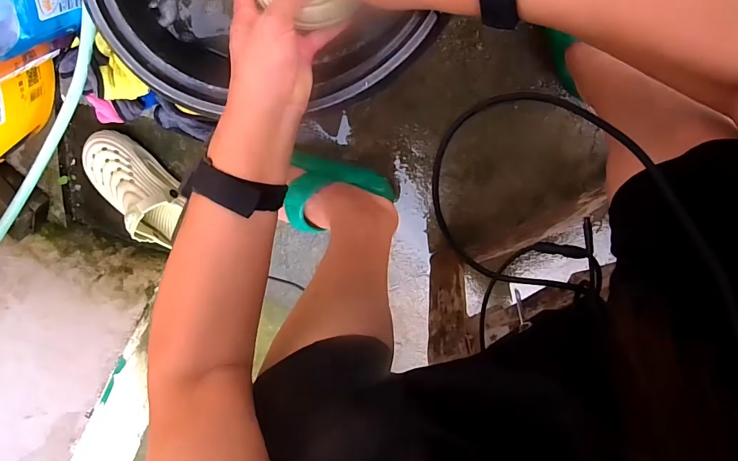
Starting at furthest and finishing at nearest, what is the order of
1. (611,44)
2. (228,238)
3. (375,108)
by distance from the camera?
(375,108)
(228,238)
(611,44)

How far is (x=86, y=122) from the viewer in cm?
65.1

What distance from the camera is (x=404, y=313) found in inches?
34.25

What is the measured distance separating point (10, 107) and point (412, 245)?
714mm

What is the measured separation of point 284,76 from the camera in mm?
311

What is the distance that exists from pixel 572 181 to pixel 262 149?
556 mm

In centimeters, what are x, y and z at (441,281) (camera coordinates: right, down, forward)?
(11.7, 8.2, 70.6)

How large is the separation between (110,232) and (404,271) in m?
0.582

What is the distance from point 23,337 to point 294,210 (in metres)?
0.481

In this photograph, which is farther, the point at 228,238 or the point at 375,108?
the point at 375,108

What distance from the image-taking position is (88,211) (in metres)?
0.748

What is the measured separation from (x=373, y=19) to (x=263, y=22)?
7.49 inches

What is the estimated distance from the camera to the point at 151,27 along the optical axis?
0.422 m

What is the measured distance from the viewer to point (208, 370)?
0.302 meters

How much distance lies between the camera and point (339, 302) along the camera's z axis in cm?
42.9

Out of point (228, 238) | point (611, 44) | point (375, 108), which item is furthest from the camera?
point (375, 108)

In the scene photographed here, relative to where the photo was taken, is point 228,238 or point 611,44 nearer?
point 611,44

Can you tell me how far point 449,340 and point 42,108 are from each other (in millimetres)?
746

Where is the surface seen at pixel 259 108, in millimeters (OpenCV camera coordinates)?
(-79, -89, 307)

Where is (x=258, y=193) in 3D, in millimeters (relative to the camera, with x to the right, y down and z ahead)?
(-79, -27, 311)

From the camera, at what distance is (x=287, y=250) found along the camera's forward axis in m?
0.783

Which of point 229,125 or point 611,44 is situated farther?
point 229,125

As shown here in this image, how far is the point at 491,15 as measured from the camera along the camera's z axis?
0.241m
